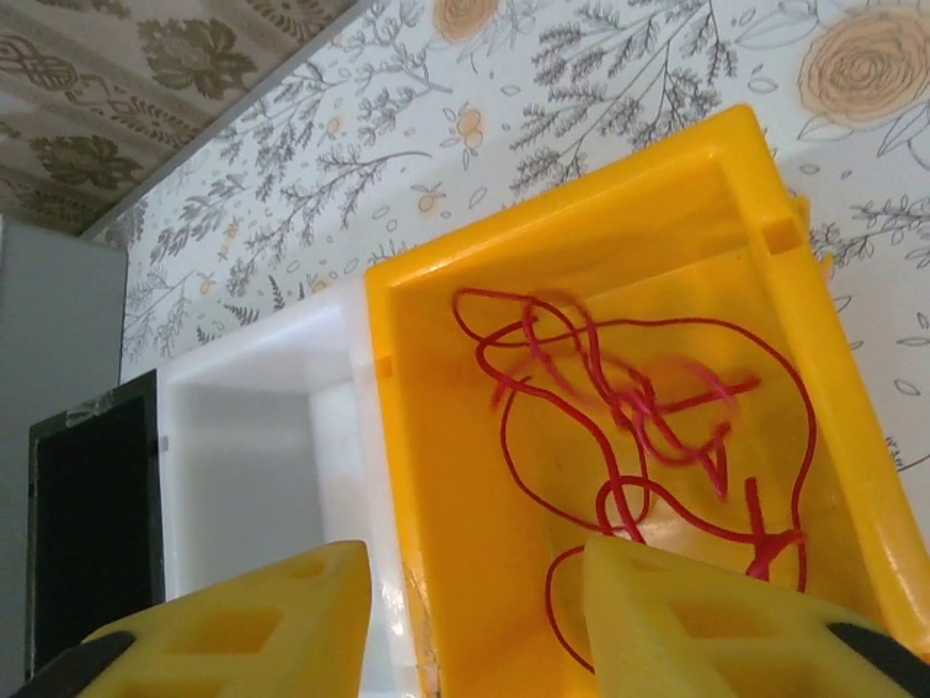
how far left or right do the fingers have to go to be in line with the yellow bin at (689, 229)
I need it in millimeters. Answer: 66 to the right
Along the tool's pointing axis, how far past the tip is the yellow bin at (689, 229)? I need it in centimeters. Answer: 9.9
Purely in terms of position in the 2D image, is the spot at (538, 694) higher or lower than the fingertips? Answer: lower
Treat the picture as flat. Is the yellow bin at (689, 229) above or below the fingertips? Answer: above
